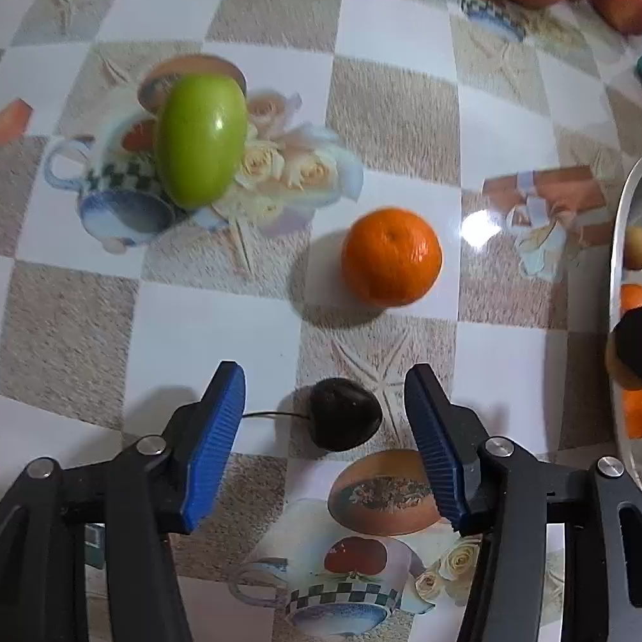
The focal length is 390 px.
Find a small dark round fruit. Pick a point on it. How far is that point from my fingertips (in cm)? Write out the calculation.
Where the fingertips would meet: pixel (320, 369), depth ≈ 13.1 cm
Small dark round fruit: pixel (344, 412), depth ≈ 12.8 cm
Ahead = object depth − fingertip depth = 12.8 − 13.1 = -0.3 cm
Right of the fingertips ≈ 0.8 cm
Down from the fingertips ≈ 1.5 cm
Total distance = √(ahead² + right² + down²) = √((-0.3)² + 0.8² + 1.5²) = 1.7 cm
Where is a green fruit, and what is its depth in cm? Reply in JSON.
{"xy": [202, 118], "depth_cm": 12.8}
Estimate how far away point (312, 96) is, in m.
0.172
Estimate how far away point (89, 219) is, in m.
0.147
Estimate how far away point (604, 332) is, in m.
0.172
